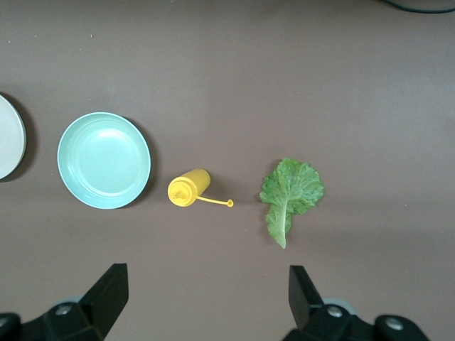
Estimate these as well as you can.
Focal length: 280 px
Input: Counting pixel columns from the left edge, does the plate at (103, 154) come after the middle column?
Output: no
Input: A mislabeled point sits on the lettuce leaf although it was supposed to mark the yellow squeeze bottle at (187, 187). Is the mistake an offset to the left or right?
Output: right
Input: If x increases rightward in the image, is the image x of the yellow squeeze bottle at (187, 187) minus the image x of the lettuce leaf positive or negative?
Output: negative
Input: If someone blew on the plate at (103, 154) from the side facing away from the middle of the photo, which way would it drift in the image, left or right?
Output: right
